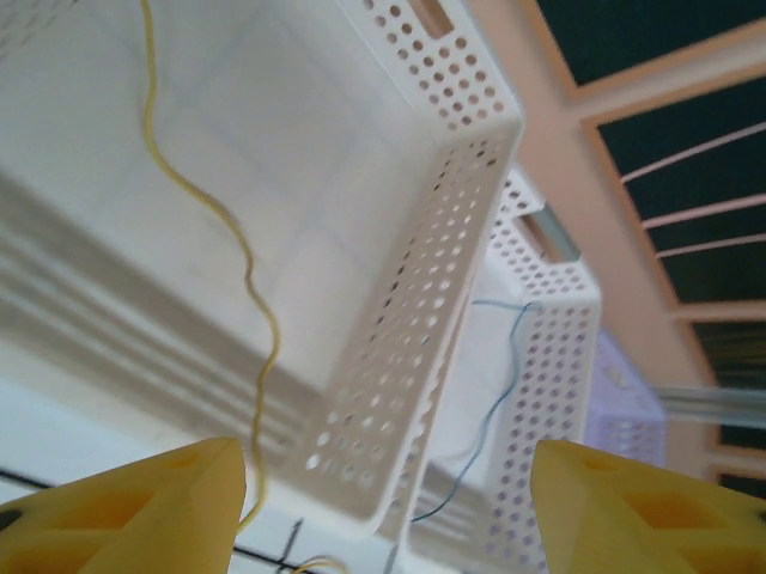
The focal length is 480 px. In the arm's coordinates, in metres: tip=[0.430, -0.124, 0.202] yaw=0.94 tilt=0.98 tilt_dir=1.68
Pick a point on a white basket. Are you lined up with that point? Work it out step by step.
White basket: pixel (384, 126)
Where the gripper would land if lowered straight down: (86, 397)
Gap right in the image ~ 0.192 m
Gap up in the image ~ 0.202 m
Image right, in the arm's axes = (cos(yaw), sin(yaw)) = (cos(0.94), sin(0.94)) = (0.590, 0.808)
Image up, in the arm's axes = (-sin(yaw), cos(yaw)) = (-0.808, 0.590)
Move = gap right * image right + gap up * image up = 0.192 * (0.590, 0.808) + 0.202 * (-0.808, 0.590) = (-0.050, 0.274) m
Target = tip + move = (0.430, -0.124) + (-0.050, 0.274) = (0.380, 0.150) m
Length of the move = sqrt((-0.050)**2 + 0.274**2) = 0.279 m
Lined up (within 0.02 m)? 0.279 >= 0.02, so no
